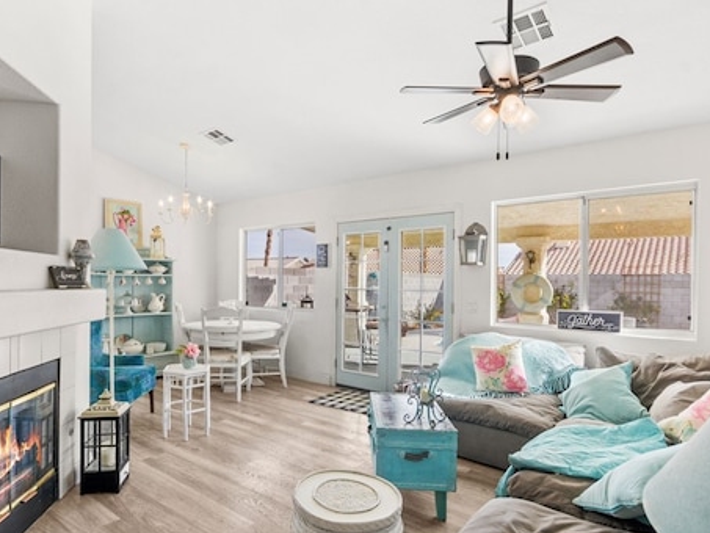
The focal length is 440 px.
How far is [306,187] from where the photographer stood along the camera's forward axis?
555 cm

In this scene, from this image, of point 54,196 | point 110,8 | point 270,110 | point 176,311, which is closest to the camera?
point 54,196

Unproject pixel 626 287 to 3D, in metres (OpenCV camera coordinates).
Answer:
(2.25, 0.19, 3.91)

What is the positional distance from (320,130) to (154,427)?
3.01 m

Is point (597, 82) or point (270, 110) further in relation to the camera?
point (270, 110)

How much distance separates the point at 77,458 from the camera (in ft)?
8.08

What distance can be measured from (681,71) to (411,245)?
8.46 ft

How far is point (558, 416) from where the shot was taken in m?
3.18

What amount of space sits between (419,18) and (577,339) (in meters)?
2.93

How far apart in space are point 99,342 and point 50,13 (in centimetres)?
267

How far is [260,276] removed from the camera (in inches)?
240

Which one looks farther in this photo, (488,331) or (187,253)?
(187,253)

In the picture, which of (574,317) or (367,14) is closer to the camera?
(367,14)

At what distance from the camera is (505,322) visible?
4.37 m

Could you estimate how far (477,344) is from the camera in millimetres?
3920

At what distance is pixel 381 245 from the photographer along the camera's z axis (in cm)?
507

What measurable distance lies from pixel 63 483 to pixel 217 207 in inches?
184

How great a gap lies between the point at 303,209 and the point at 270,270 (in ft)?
3.35

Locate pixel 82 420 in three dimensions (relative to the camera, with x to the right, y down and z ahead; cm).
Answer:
(-162, 91, 241)

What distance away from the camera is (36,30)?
203 cm

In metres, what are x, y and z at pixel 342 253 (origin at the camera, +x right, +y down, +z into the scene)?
(-0.17, -0.15, 5.34)

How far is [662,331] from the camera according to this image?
373 centimetres

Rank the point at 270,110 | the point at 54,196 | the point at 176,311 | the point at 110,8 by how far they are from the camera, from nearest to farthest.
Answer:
the point at 54,196, the point at 110,8, the point at 270,110, the point at 176,311
